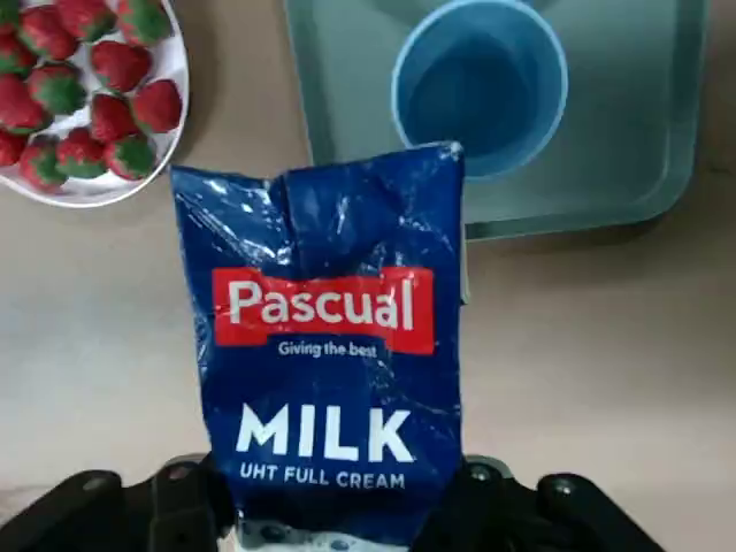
The distance separating the surface at x=628, y=528 and the blue milk carton seen at x=335, y=368 is roughly 2.6 inches.
The distance separating the surface at x=658, y=469 and the blue cup seen at x=480, y=97 is roughly 13.8 inches.
The distance separating the surface at x=161, y=240 and the surface at x=531, y=443 is roughly 13.8 inches.
The distance separating the surface at x=377, y=495 and the surface at x=289, y=160 is roughly 10.5 inches.
As for the surface at x=161, y=240 and the blue cup seen at x=480, y=97, the farther away is the surface at x=161, y=240.
The blue milk carton seen at x=335, y=368 is at a depth of 4.0 inches.
Seen from the camera, the surface at x=504, y=173 lies at a depth of 8.4 inches.
